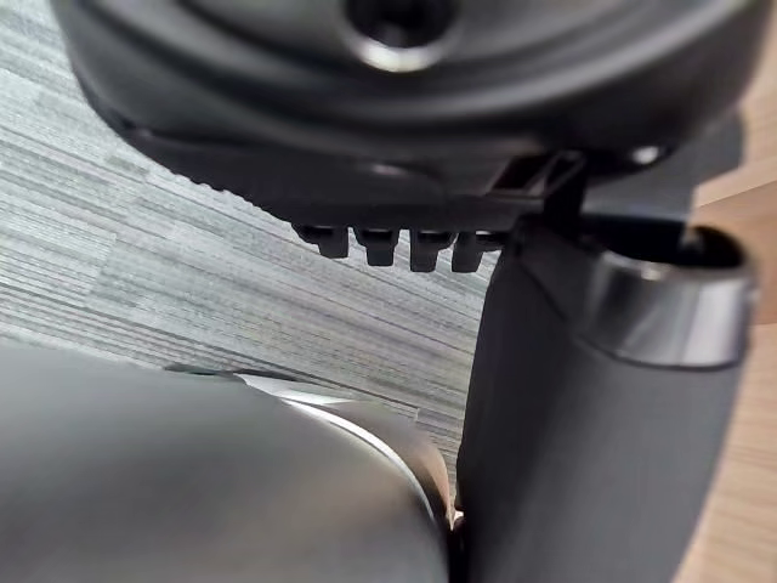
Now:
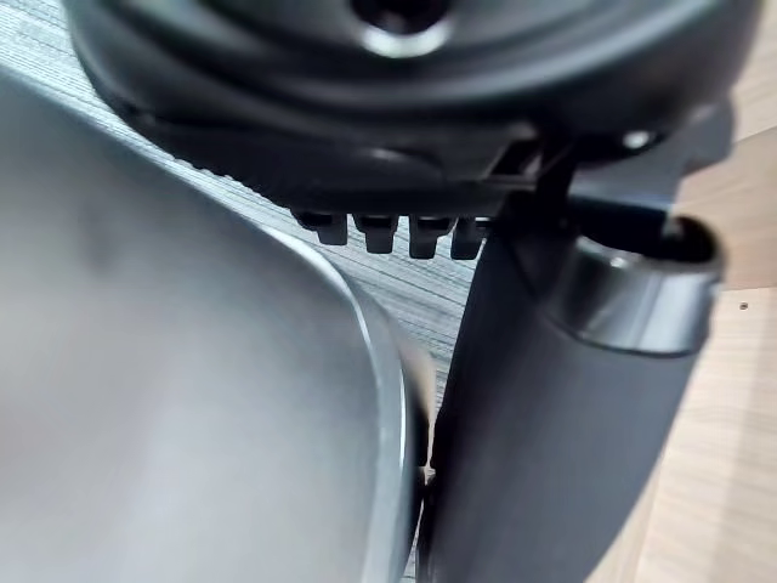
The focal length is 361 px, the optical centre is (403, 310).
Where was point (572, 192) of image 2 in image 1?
moved
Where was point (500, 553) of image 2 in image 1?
out of view
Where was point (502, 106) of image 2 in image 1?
on the gripper
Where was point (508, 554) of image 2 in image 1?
out of view
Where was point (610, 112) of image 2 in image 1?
on the gripper
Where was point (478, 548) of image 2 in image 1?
out of view
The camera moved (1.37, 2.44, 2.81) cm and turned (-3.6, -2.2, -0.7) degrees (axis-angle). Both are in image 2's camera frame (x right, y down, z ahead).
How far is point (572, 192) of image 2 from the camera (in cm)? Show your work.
In image 1: it moved, so can't triangulate
Estimated depth ≈ 5.0 cm
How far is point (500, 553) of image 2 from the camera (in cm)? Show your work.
In image 1: out of view, so can't triangulate
Estimated depth ≈ 5.8 cm
